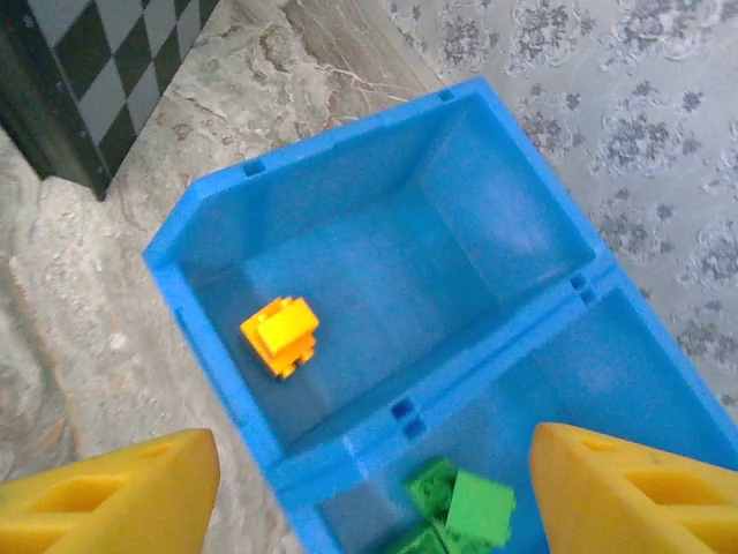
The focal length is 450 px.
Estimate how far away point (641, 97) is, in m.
0.327
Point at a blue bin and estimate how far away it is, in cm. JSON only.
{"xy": [381, 132], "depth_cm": 27.0}
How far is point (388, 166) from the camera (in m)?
0.326
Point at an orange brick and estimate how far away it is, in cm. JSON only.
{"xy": [279, 335], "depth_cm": 25.2}
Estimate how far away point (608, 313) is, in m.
0.287
